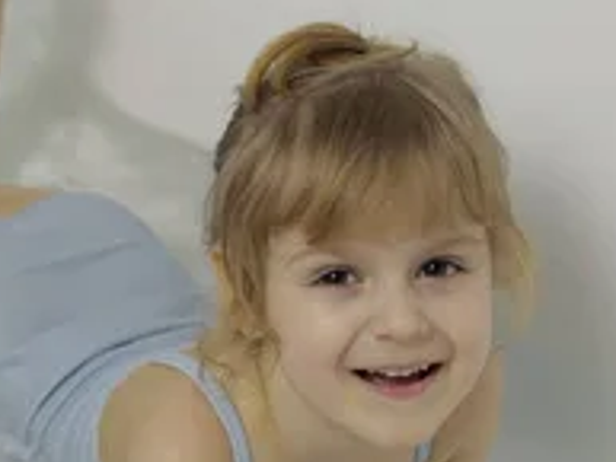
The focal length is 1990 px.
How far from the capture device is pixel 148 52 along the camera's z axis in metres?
1.35

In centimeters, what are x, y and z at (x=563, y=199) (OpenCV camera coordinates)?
(15, -2, 117)

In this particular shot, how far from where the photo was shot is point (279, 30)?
1278 millimetres

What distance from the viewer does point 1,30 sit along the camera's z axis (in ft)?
4.37

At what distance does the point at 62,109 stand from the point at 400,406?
1.78ft

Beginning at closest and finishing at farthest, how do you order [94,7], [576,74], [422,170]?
[422,170] < [576,74] < [94,7]

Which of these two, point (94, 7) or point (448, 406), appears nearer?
point (448, 406)

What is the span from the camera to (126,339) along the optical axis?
1145 millimetres

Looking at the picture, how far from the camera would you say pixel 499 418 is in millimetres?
1177

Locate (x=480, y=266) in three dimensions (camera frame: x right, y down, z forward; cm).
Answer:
(8, 2, 95)

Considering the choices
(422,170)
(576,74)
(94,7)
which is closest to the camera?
(422,170)

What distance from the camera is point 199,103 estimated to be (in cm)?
133

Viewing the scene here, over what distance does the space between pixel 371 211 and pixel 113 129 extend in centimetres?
50

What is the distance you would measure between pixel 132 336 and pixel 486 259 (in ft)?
0.89

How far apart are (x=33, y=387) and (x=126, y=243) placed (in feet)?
0.38

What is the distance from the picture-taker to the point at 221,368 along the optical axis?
1.03 meters

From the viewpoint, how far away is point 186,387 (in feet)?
3.36

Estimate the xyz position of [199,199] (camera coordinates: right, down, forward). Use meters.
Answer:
(-0.07, -0.02, 1.35)

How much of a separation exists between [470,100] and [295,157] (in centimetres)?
10

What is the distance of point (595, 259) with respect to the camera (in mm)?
1174

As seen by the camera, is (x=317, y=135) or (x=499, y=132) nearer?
(x=317, y=135)

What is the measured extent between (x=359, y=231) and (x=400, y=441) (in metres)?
0.10
